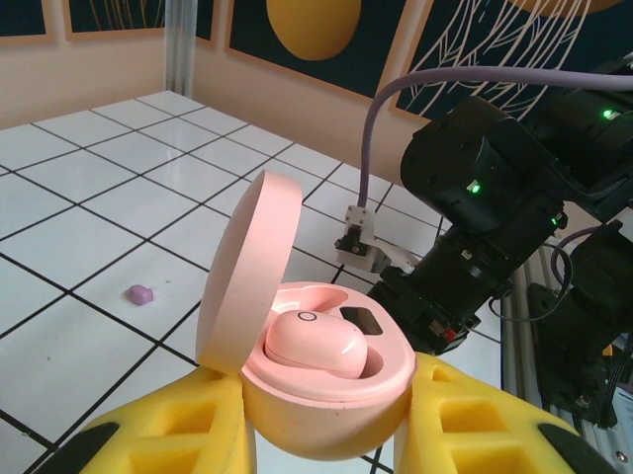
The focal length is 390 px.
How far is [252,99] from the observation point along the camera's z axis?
0.80 meters

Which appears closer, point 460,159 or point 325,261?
point 460,159

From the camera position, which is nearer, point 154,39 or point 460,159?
point 460,159

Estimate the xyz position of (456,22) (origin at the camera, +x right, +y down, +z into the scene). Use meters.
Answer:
(0.225, -0.344, 0.614)

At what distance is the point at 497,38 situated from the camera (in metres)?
0.60

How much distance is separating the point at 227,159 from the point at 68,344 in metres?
0.38

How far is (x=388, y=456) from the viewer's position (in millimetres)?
308

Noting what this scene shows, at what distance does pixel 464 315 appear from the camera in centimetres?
28.6

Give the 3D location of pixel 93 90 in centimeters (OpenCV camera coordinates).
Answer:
(-37.6, -25.3, 65.8)

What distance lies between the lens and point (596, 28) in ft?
1.82

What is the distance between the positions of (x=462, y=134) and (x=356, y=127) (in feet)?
1.78

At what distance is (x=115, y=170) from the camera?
0.52 meters

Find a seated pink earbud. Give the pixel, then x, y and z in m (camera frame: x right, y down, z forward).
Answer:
(315, 346), at (0.000, 0.021, 0.078)

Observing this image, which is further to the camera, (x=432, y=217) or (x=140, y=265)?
(x=432, y=217)

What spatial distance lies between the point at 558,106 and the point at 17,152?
59.7 centimetres

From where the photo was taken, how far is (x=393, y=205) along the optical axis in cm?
64.0

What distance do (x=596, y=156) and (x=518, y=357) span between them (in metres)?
0.27

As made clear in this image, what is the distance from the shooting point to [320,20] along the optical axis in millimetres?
685
